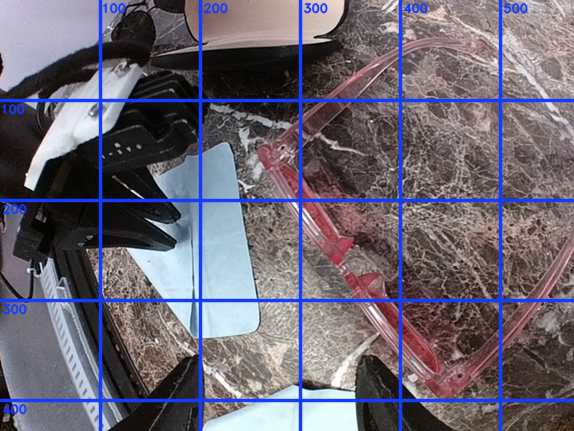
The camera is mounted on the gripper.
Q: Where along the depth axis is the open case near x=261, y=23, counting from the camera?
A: roughly 21.2 centimeters
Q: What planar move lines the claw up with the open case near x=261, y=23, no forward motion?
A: 1.5 centimeters to the left; 13.5 centimeters up
